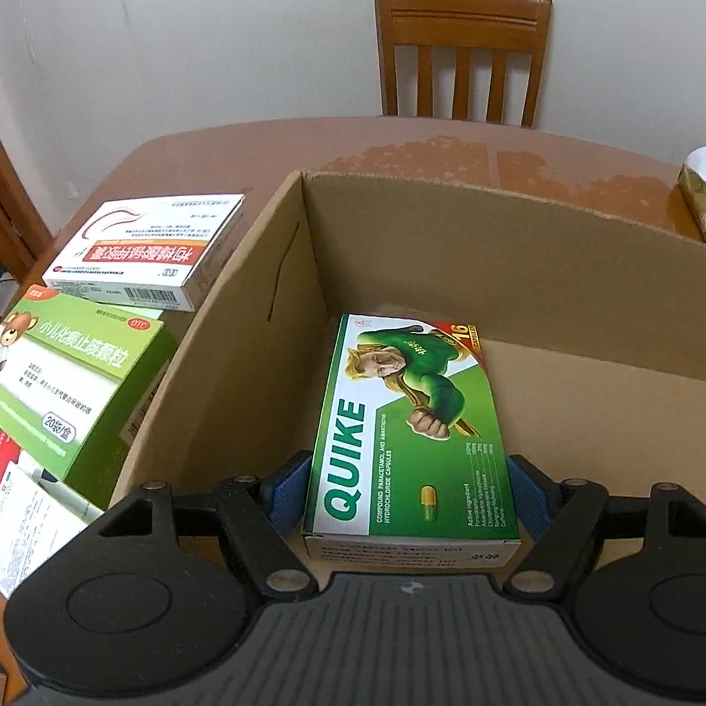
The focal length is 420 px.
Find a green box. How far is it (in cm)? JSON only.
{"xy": [408, 483], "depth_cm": 12.2}
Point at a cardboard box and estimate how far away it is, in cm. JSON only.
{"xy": [161, 252], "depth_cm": 18.3}
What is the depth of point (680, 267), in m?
0.17
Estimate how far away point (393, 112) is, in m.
0.81
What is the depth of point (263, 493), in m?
0.10
